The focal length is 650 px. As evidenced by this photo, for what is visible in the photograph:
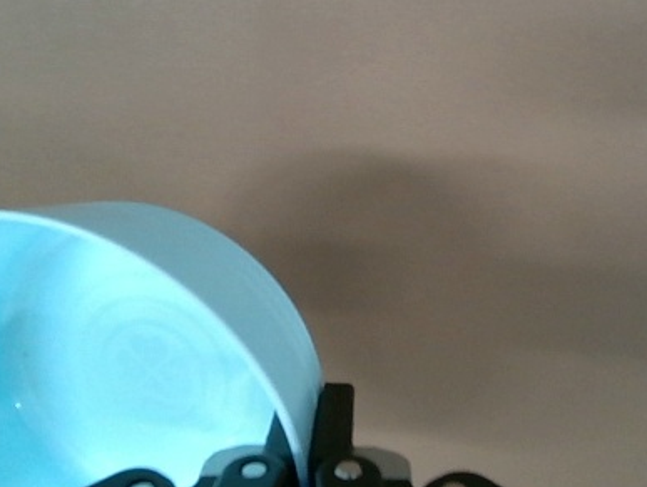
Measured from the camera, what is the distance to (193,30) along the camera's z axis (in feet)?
0.75

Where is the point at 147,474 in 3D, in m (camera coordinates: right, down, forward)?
(-0.031, 0.041, 0.121)

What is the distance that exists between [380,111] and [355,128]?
0.01 m

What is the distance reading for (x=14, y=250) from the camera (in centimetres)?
17.4

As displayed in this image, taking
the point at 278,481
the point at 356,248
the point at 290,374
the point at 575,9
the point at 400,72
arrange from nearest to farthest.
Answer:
the point at 278,481 → the point at 290,374 → the point at 575,9 → the point at 400,72 → the point at 356,248

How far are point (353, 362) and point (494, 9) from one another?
14.8 cm

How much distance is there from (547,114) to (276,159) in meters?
0.10

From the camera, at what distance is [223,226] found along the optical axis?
25.8 centimetres

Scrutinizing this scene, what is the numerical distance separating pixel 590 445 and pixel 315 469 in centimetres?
17.1

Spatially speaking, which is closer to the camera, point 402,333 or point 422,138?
point 422,138

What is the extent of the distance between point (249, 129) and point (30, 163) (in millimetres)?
99

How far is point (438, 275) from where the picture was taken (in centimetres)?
24.3

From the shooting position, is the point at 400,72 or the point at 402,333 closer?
the point at 400,72

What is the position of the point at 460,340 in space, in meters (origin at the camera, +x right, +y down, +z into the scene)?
(0.053, 0.037, 0.252)

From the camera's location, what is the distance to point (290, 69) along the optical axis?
224 mm

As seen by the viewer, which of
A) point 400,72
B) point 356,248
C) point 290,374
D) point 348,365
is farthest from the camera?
point 348,365

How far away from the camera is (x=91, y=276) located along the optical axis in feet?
0.59

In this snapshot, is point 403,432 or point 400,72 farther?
point 403,432

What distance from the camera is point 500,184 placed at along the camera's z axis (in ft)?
0.73

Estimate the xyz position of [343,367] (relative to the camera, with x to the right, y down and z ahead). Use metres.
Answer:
(0.009, 0.050, 0.271)

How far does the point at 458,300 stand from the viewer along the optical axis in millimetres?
245

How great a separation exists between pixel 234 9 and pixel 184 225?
102 millimetres

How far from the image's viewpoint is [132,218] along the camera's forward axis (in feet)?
0.48
